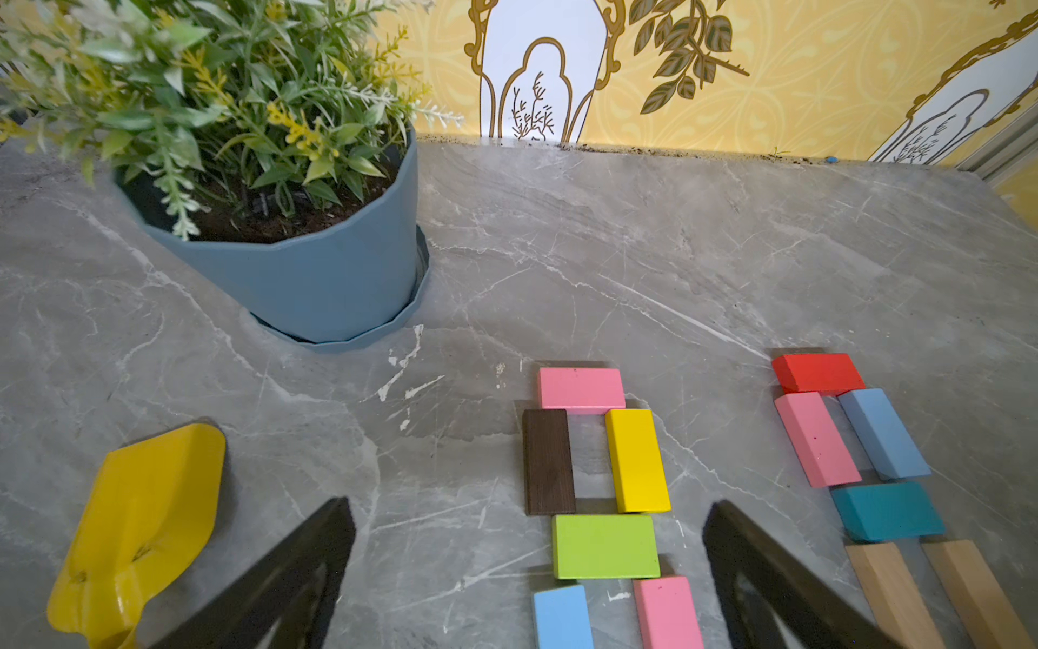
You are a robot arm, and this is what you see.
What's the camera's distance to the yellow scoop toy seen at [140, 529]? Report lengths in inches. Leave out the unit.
7.0
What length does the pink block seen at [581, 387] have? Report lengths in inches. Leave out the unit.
2.4
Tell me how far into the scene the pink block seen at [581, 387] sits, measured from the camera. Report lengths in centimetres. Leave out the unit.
25.8
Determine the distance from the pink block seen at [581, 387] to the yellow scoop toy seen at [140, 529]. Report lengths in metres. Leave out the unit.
0.249
